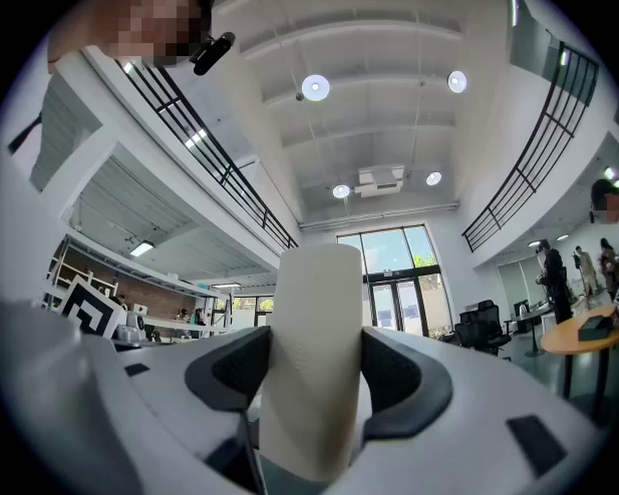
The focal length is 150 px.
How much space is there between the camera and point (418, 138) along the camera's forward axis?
3759mm

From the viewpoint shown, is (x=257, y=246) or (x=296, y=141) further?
(x=296, y=141)

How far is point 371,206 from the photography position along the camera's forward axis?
18.678 feet

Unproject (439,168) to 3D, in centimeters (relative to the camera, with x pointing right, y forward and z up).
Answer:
(507.3, 443.3, 314.3)

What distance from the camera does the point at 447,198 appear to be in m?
4.75

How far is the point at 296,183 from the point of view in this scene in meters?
5.51

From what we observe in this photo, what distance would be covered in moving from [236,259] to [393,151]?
5.95 metres

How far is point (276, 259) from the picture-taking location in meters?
3.26

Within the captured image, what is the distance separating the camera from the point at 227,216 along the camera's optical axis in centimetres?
208.4

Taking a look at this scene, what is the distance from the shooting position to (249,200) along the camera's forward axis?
3.13m

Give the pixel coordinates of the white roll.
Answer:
(317,324)

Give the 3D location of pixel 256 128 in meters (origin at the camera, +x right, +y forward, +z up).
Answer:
(-1.460, 3.433, 3.242)

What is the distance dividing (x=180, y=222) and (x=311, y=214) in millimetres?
4970

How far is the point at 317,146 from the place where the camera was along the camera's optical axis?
14.435 ft

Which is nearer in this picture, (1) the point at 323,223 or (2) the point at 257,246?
(2) the point at 257,246

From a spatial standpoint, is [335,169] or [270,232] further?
[335,169]

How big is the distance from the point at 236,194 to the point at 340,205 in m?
4.44

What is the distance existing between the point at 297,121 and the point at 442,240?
6365 mm
